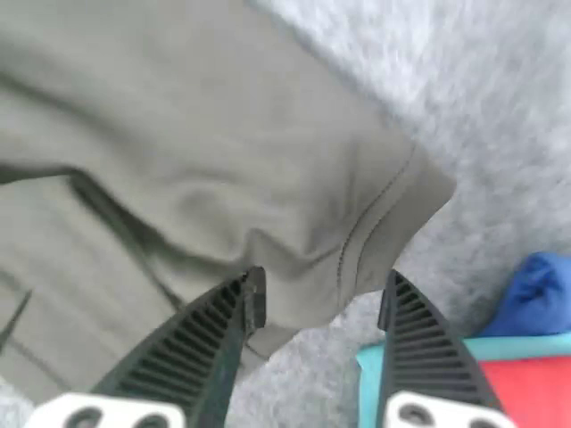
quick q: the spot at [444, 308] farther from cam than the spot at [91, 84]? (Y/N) Y.
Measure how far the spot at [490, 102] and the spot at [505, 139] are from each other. 1.9 cm.
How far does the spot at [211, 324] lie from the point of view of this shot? 10.0 cm.
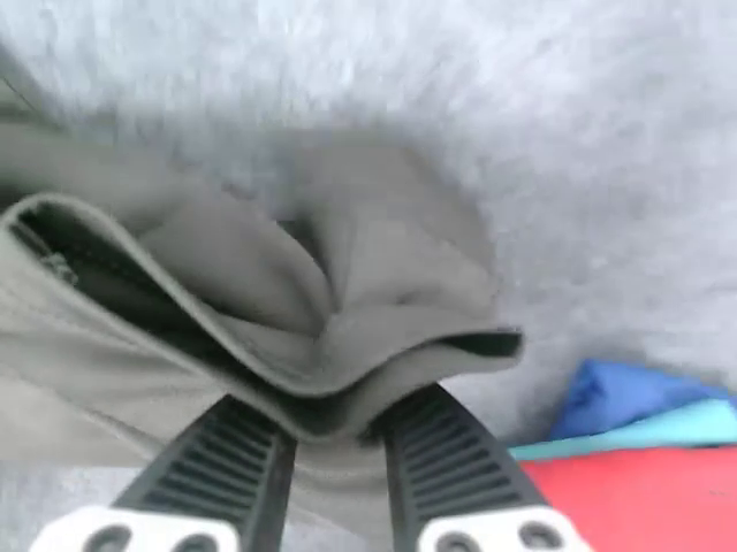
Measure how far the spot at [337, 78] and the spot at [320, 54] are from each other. 1.3 cm.
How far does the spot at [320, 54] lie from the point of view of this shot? 23.7 cm.
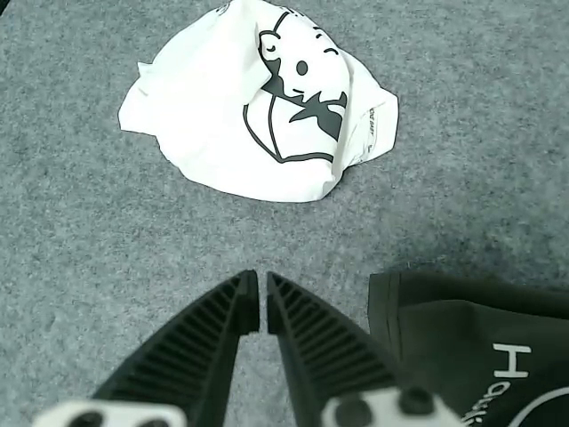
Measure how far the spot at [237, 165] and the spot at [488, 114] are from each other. 18.8 cm.
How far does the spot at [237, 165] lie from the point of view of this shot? 29.3 cm.
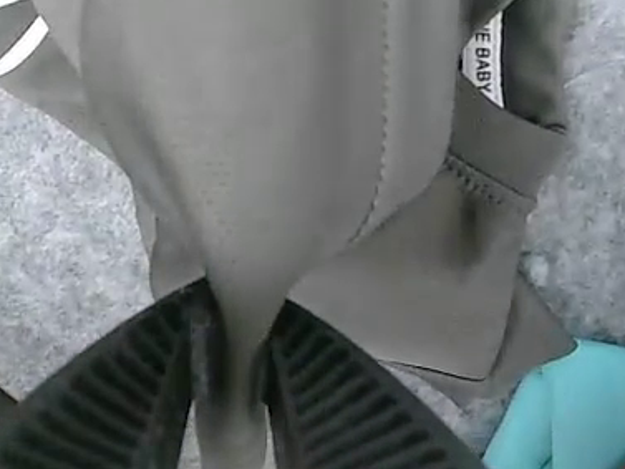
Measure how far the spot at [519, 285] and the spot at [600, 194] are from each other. 3.5 cm.
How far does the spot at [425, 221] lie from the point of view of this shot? 19.8 cm.
